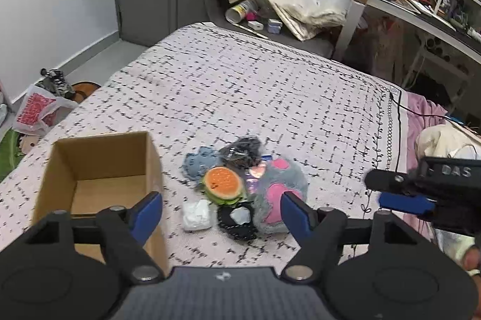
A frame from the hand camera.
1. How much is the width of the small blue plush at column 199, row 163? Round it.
6 cm
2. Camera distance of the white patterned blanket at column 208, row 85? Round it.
57 cm
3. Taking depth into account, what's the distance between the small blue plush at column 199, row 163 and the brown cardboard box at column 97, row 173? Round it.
17 cm
